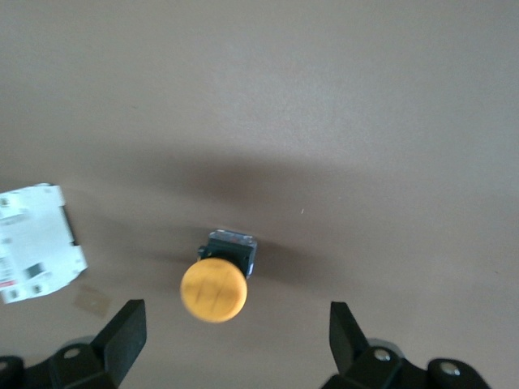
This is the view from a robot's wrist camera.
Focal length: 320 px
To grasp the yellow button, the gripper must open about 39 mm.
